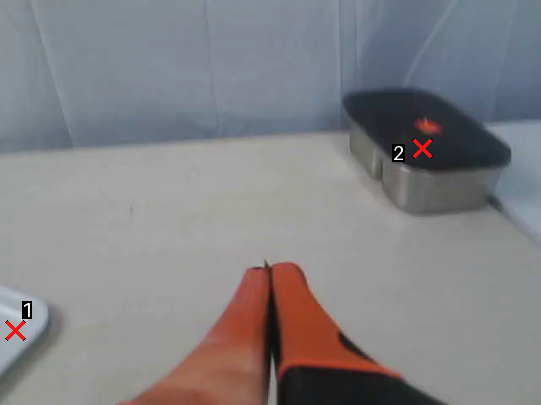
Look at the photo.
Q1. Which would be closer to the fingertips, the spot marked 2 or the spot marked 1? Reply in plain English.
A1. Of the spot marked 2 and the spot marked 1, the fingers are closer to the spot marked 1.

